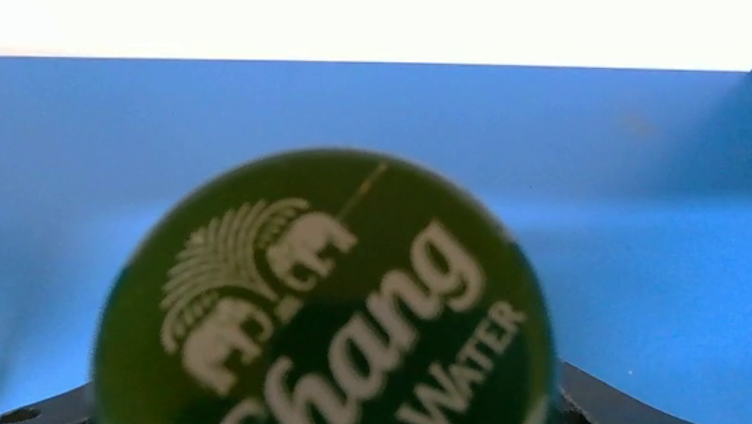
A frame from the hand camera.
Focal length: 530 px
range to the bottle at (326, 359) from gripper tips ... 3.5 inches
